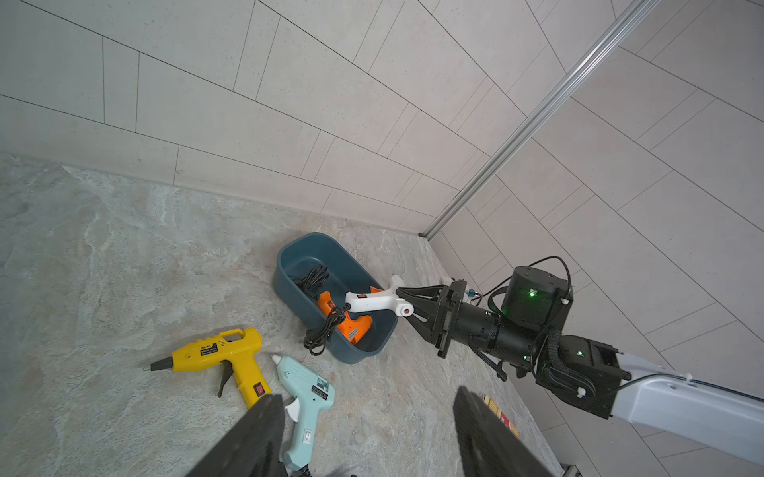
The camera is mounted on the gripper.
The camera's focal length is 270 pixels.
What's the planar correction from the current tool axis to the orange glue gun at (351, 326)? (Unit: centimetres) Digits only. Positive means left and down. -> 3.6, 25.6
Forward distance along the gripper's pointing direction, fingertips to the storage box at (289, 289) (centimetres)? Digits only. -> 31.4
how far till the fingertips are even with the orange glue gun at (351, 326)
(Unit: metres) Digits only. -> 0.320
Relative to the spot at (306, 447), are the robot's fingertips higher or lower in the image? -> higher
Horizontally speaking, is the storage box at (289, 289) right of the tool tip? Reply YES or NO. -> NO
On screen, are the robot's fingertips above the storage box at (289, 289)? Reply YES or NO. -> NO
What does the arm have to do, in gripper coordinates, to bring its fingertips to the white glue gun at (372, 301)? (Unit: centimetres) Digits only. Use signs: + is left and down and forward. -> -0.1, 18.2, 29.5
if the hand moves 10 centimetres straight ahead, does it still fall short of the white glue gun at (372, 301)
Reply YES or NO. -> YES
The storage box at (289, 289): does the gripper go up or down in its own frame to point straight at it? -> down
